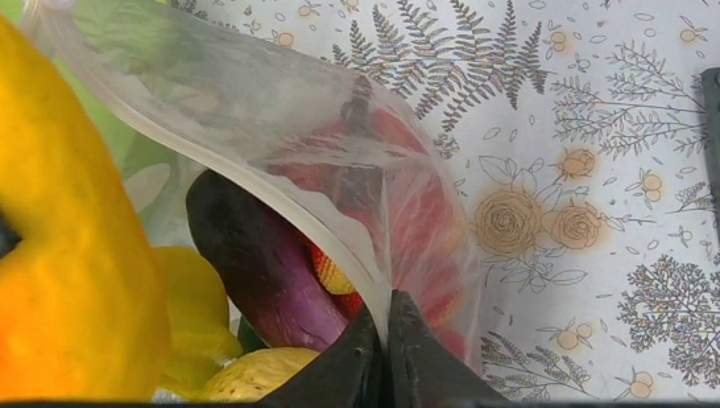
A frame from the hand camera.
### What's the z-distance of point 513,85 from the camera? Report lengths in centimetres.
36.2

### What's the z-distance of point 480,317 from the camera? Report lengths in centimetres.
33.4

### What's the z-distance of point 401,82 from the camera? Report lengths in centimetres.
37.8

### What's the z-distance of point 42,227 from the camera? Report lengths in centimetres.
11.8

